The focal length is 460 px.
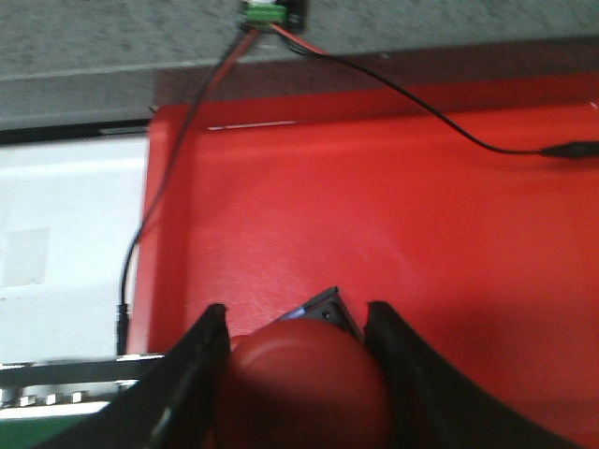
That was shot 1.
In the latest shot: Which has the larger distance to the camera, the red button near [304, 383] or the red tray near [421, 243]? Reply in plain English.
The more distant is the red tray.
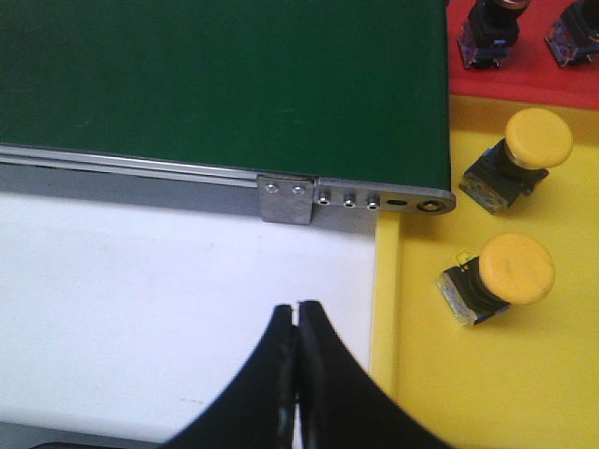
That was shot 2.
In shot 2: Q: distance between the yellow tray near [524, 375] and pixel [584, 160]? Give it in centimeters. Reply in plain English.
Just about 16.9 centimeters.
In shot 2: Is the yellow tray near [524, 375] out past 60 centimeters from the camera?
nope
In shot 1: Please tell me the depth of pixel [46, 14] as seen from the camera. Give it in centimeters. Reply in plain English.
Pixel [46, 14] sits about 27.2 centimeters away.
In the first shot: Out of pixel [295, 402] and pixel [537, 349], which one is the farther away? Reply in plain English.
My answer is pixel [537, 349].
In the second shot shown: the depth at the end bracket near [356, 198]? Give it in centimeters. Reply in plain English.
26.8 centimeters from the camera.
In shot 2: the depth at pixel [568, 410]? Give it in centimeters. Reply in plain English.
28.3 centimeters.
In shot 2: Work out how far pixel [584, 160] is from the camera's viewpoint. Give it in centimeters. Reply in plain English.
It's roughly 34.7 centimeters from the lens.
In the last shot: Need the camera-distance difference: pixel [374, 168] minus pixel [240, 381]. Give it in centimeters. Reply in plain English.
Pixel [374, 168] sits 18.5 centimeters further back.
